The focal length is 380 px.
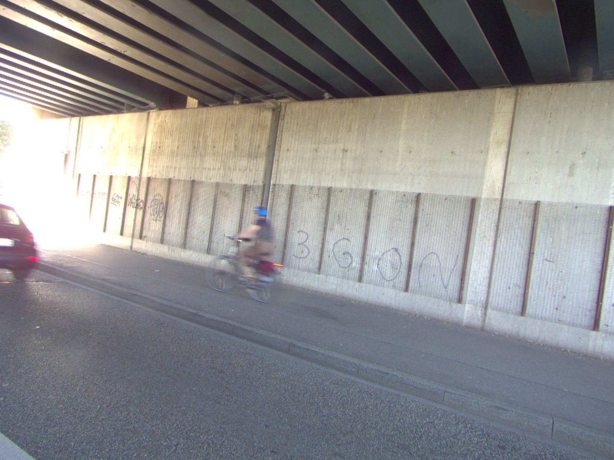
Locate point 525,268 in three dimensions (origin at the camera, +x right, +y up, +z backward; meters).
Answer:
(3.95, -0.67, -6.82)

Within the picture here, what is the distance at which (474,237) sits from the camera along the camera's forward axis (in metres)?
7.28

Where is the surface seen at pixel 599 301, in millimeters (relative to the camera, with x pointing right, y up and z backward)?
(4822, -1147, -6220)

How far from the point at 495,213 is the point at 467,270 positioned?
1143mm

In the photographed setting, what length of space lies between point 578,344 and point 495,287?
4.98ft

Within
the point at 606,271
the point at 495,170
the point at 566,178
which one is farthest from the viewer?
the point at 495,170

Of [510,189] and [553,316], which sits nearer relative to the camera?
[553,316]

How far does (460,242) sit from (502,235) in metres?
0.73

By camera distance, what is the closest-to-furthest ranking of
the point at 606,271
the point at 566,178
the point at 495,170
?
the point at 606,271, the point at 566,178, the point at 495,170

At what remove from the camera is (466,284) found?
7286 mm

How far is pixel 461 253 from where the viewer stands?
24.2ft

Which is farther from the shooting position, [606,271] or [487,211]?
[487,211]

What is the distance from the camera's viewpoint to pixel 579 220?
6460mm

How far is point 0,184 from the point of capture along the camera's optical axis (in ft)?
183

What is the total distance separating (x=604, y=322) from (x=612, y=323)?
10cm

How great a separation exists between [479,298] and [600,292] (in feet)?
6.07

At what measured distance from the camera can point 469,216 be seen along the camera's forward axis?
24.2 feet

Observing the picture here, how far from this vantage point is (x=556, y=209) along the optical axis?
21.8ft

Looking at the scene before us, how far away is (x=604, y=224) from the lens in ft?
20.6

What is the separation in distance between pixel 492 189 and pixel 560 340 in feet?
9.24

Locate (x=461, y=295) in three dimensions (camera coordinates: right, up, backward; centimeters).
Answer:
(298, -122, -725)

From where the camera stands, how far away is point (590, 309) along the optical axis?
6.28 metres

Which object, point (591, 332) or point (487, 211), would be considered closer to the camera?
point (591, 332)
